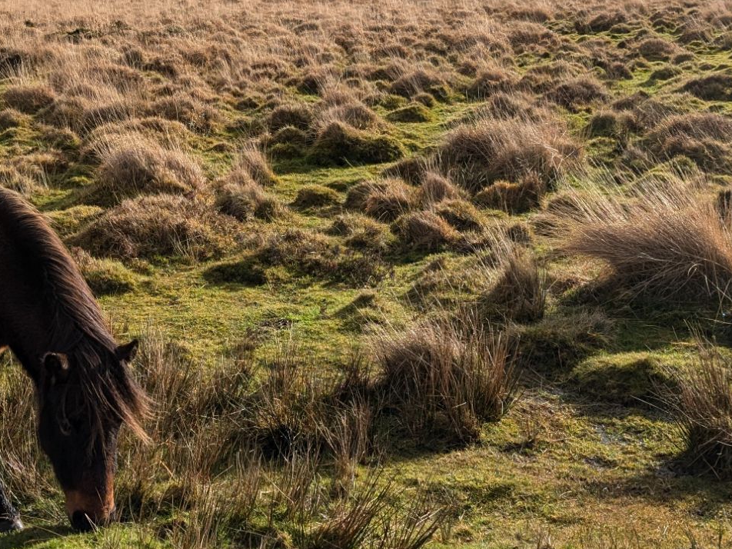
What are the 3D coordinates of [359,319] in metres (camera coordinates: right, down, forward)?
(-0.06, 0.36, 7.43)

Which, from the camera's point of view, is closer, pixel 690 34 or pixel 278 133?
pixel 278 133

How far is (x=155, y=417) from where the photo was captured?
506 cm

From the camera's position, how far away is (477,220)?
32.2 ft

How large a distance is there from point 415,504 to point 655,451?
167 cm

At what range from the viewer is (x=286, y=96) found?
52.8 ft

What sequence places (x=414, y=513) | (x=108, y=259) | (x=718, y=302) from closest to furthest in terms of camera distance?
(x=414, y=513), (x=718, y=302), (x=108, y=259)

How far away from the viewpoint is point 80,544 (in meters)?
4.09

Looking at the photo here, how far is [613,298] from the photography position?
7.60 metres

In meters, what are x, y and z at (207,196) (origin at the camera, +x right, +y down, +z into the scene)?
(-1.85, -0.91, 10.66)

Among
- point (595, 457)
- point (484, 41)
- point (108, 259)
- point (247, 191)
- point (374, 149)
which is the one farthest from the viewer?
point (484, 41)

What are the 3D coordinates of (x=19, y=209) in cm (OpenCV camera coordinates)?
(-174, -33, 449)

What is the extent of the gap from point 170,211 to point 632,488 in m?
6.02

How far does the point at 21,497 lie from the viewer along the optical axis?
473 cm

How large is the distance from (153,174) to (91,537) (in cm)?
726

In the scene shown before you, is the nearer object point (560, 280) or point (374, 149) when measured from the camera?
point (560, 280)

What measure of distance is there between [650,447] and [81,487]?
329cm

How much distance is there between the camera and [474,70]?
62.2 ft

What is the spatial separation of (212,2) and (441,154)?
80.3 ft

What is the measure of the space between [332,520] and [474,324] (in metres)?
2.79

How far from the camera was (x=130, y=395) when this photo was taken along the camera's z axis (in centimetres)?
421

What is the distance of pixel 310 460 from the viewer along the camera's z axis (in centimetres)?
509

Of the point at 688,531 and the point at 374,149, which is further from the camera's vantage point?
the point at 374,149
